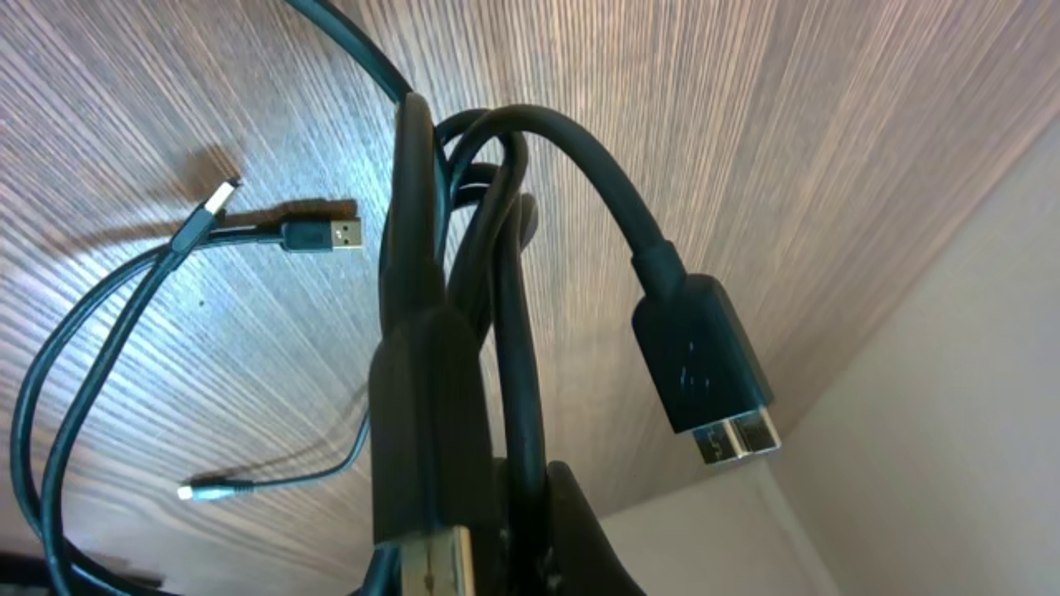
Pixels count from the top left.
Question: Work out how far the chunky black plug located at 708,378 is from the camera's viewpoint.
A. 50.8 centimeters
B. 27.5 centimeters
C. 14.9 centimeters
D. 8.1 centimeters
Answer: D

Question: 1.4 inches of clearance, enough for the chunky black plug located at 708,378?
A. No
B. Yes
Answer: B

